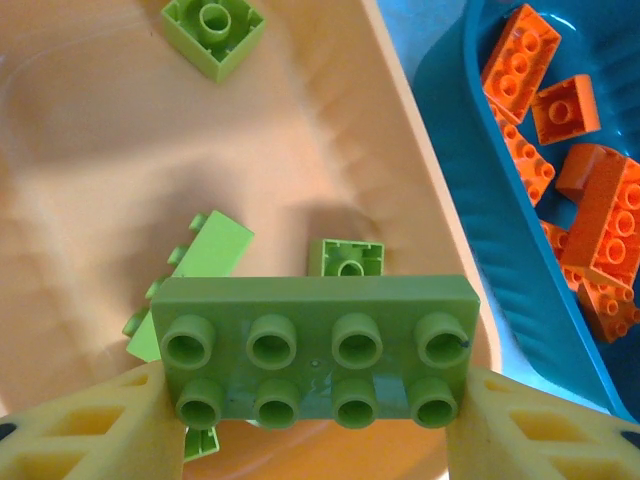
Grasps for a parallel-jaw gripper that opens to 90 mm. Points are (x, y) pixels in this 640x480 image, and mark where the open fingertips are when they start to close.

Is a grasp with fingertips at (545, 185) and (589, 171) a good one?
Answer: No

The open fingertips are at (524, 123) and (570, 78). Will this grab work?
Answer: Yes

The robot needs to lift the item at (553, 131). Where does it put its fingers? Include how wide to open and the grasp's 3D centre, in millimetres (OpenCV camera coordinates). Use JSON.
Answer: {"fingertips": [[534, 165], [571, 68]], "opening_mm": 69, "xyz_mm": [146, -78, 237]}

